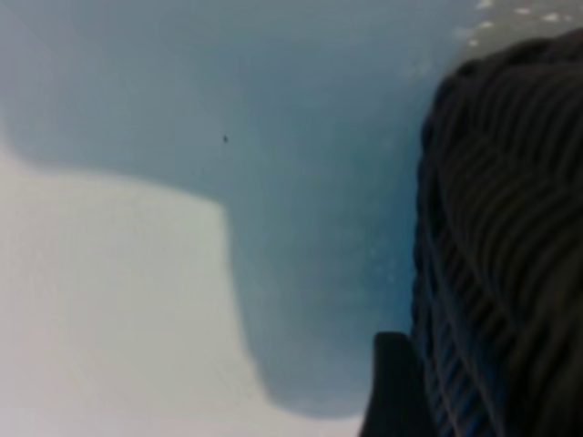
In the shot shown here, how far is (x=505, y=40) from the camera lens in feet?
0.399

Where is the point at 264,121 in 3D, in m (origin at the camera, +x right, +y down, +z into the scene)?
(-0.008, -0.021, 0.118)

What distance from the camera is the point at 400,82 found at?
121 millimetres

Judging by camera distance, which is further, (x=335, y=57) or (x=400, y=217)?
(x=400, y=217)

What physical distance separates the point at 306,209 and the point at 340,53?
0.141 feet

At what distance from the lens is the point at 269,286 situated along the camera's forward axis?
14.2cm

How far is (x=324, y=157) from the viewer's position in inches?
4.96

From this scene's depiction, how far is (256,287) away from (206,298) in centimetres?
1.5

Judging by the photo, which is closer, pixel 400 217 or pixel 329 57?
pixel 329 57

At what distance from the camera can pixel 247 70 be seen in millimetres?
111

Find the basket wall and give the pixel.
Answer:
(492, 228)

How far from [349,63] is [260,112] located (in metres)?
0.025

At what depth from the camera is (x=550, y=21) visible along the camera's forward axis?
12.1 centimetres

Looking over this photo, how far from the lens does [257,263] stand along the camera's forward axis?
0.137 meters

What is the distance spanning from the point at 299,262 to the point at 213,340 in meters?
0.037

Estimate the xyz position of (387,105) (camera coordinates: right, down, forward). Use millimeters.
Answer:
(24, -26, 123)

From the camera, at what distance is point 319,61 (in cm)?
11.4
